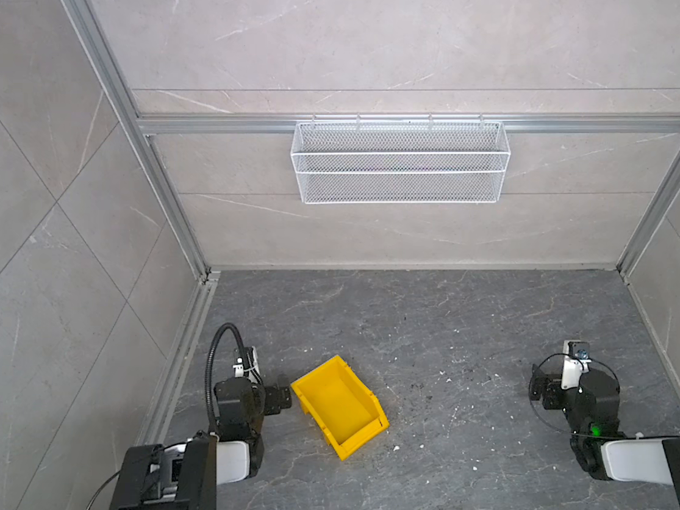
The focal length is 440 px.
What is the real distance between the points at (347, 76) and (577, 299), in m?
0.781
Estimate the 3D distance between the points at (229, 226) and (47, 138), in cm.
46.5
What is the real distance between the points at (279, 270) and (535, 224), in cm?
70.5
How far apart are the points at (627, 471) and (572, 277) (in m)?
0.687
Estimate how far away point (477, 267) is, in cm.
125.3
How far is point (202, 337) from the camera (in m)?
1.092
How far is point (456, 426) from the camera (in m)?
0.939
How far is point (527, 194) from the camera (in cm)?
108.1
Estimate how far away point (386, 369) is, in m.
1.026
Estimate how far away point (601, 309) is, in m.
1.152
